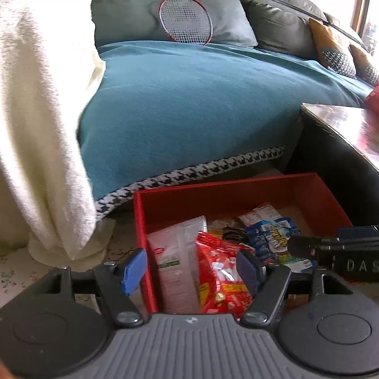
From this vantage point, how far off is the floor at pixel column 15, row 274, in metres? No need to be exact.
0.21 m
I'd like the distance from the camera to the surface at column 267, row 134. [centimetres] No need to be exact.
34 cm
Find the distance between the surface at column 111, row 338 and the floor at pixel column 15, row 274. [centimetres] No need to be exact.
28 cm
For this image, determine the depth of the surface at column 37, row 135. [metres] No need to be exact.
0.16 m
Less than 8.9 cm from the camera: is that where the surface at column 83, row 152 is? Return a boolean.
false
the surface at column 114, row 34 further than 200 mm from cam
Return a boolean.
true
